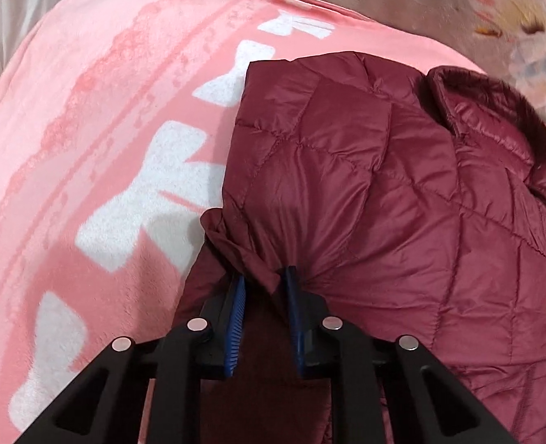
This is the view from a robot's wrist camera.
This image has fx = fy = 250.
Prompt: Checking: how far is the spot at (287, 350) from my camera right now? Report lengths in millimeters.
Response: 104 millimeters

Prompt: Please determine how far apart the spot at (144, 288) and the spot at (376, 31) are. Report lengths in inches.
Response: 16.5 inches

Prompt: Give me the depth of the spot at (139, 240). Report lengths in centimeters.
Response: 13.1 centimeters

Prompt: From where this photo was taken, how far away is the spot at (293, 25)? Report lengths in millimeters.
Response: 256 millimeters

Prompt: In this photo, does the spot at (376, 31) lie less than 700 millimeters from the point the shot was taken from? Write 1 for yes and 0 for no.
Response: 1

